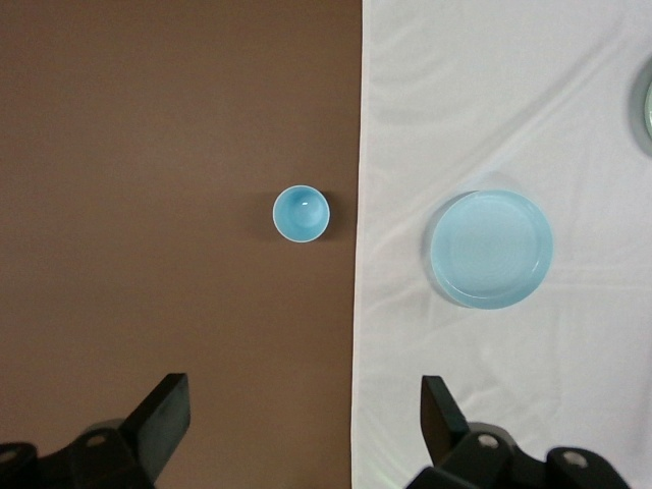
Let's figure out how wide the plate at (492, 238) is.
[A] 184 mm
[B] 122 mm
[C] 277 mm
A
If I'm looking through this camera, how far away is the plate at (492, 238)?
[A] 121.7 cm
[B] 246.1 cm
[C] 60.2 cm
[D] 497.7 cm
C
